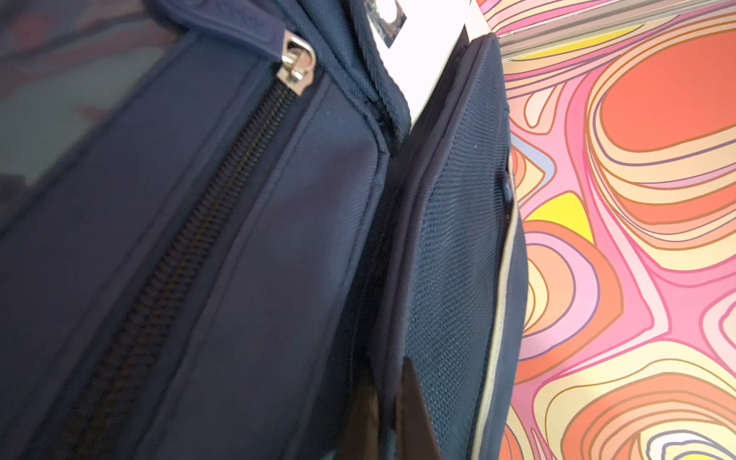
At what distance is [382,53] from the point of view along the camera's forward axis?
0.348 feet

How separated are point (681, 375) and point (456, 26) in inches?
23.77

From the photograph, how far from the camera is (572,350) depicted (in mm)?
515

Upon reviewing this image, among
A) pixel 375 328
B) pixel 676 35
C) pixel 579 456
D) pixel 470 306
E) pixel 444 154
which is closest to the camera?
pixel 375 328

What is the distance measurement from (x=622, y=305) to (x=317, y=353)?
0.599 metres

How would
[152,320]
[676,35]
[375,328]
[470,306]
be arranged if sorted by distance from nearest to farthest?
[152,320] → [375,328] → [470,306] → [676,35]

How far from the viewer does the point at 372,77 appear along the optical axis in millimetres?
100

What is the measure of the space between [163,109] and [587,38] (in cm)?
71.8

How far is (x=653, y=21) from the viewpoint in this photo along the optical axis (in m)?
0.458

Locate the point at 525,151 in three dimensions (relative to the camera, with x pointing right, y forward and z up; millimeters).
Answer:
(332, 577, 154)

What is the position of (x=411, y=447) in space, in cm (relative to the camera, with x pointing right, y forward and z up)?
(1.0, 6.3, -4.5)

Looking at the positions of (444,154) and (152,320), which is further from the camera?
(444,154)

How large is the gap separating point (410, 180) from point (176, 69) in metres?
0.075

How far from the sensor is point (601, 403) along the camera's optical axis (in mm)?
486

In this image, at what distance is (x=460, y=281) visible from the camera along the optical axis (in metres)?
0.134

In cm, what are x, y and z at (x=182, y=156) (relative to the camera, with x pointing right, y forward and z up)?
(-4.2, 6.4, 1.6)

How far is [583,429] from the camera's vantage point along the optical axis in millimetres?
502

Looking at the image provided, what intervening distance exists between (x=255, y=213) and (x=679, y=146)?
0.652m

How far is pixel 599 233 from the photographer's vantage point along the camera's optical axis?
1.619 ft

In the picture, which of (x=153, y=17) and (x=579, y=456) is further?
(x=579, y=456)

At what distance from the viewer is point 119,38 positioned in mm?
61

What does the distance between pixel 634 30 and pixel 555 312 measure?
490 mm

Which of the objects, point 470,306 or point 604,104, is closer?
point 470,306
